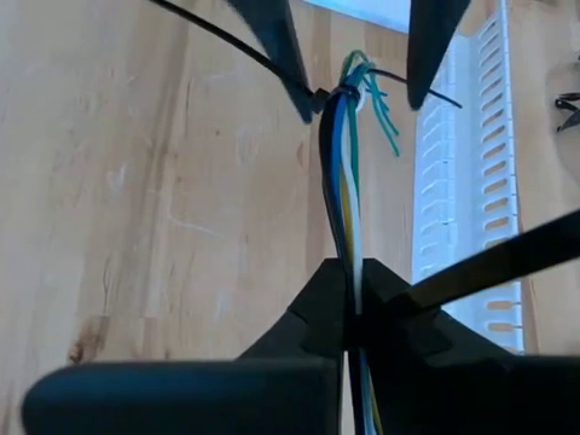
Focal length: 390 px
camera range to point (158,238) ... 24.6 cm
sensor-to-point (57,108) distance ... 25.5 cm
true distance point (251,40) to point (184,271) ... 17.7 cm
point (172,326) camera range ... 23.4 cm
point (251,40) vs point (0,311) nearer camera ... point (0,311)
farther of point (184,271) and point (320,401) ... point (184,271)
